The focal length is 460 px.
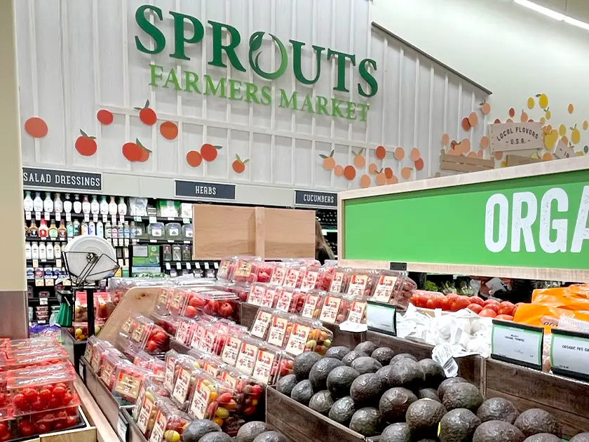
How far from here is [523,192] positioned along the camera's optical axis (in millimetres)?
1079

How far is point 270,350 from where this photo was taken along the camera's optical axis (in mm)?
1759

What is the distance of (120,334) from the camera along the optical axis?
2.85 metres

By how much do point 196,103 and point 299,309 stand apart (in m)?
5.29

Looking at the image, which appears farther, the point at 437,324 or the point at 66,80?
the point at 66,80

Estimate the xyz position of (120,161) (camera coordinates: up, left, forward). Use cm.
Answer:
(78, 226, 637)

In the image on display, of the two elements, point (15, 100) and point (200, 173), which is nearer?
point (15, 100)

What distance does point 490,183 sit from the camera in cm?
117

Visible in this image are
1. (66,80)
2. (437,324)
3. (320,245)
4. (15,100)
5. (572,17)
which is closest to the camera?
(437,324)

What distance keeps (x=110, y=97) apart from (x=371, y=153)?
411 centimetres

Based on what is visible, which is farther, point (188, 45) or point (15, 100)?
point (188, 45)

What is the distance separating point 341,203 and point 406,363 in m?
0.81

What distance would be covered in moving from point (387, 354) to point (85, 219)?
5.42 meters

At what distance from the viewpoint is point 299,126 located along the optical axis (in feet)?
24.4

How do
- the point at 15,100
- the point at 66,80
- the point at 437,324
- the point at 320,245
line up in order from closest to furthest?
the point at 437,324
the point at 15,100
the point at 320,245
the point at 66,80

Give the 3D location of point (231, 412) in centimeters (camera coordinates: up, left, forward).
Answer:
(-65, 21, 161)

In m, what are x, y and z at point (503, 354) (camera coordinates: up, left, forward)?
(-0.32, -0.50, 1.06)

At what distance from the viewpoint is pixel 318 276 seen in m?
2.35

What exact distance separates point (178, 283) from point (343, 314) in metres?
1.69

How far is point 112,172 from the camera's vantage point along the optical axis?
6.24 m

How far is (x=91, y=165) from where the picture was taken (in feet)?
20.3

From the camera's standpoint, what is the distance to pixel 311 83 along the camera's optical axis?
749 centimetres

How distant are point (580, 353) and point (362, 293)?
1185mm
